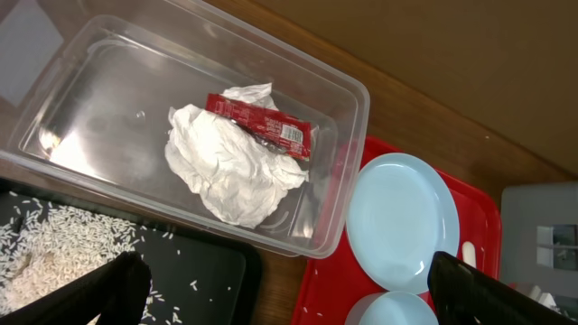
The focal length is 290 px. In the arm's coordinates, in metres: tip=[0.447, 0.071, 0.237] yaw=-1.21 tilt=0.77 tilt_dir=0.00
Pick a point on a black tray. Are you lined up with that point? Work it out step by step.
Black tray: at (218, 261)
Spot straight below the gripper: (215, 248)
Gap right in the image ≈ 0.003 m
Gap up in the image ≈ -0.014 m
Image right, in the arm's axes = (cos(yaw), sin(yaw)) = (cos(-1.21), sin(-1.21)) = (0.353, -0.936)
Image up, in the arm's axes = (-sin(yaw), cos(yaw)) = (0.936, 0.353)
Move = gap right × image right + gap up × image up = 0.003 × (0.353, -0.936) + (-0.014) × (0.936, 0.353) = (-0.012, -0.008) m
Goal = tip + move = (0.447, 0.071) + (-0.012, -0.008) = (0.435, 0.063) m
Length of the move = √((-0.012)² + (-0.008)²) = 0.014 m
Lined up (within 0.02 m)? 0.014 < 0.02, so yes
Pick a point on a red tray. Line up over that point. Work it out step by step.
Red tray: at (336, 284)
Spot straight below the gripper: (215, 248)
Gap right in the image ≈ 0.146 m
Gap up in the image ≈ -0.043 m
Image right, in the arm's axes = (cos(yaw), sin(yaw)) = (cos(-1.21), sin(-1.21)) = (0.353, -0.936)
Image up, in the arm's axes = (-sin(yaw), cos(yaw)) = (0.936, 0.353)
Move = gap right × image right + gap up × image up = 0.146 × (0.353, -0.936) + (-0.043) × (0.936, 0.353) = (0.011, -0.152) m
Goal = tip + move = (0.447, 0.071) + (0.011, -0.152) = (0.458, -0.081) m
Length of the move = √(0.011² + (-0.152)²) = 0.152 m
Lined up before the move (within 0.02 m)? 0.152 ≥ 0.02, so no
